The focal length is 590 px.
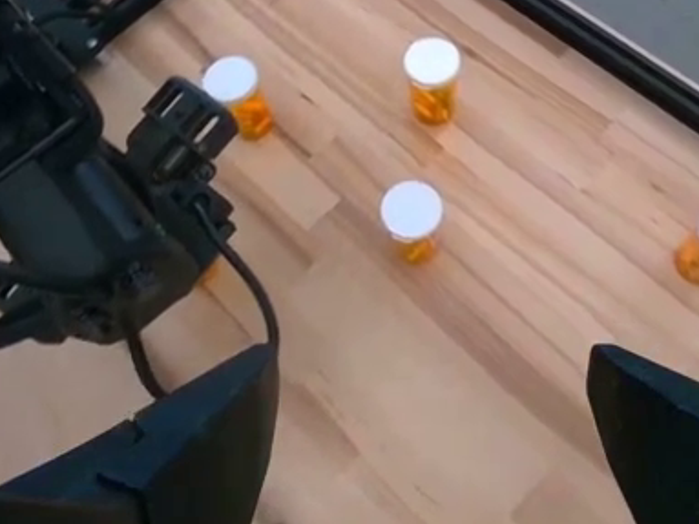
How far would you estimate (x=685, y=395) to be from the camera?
7.9 centimetres

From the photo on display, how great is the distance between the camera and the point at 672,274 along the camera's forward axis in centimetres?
45.0

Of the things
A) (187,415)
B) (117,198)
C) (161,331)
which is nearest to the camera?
(187,415)

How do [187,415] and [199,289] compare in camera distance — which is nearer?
[187,415]

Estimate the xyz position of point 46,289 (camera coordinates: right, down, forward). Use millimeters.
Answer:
(-118, 11, 237)

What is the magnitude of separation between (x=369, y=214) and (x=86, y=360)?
0.264 meters

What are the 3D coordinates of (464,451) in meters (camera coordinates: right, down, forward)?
(0.085, 0.140, 0.430)

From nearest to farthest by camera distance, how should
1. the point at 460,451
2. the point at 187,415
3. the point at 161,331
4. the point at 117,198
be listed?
the point at 187,415, the point at 117,198, the point at 460,451, the point at 161,331

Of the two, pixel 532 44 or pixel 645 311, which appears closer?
pixel 645 311

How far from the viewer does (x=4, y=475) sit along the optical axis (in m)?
0.476

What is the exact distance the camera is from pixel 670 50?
146.4cm

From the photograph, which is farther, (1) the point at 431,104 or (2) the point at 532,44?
(2) the point at 532,44

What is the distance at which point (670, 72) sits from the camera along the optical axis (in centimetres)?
50.0

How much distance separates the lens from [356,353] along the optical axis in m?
0.469

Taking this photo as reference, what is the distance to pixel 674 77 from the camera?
0.491 meters

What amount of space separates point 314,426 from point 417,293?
131 millimetres

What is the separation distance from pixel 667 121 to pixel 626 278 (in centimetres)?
15.2

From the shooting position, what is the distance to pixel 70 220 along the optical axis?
0.794 ft

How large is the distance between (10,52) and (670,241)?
45.4cm

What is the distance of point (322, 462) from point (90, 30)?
0.474 metres

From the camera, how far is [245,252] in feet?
1.688

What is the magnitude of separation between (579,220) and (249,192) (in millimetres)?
286

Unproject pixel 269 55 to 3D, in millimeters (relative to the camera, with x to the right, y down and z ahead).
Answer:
(-77, -201, 584)
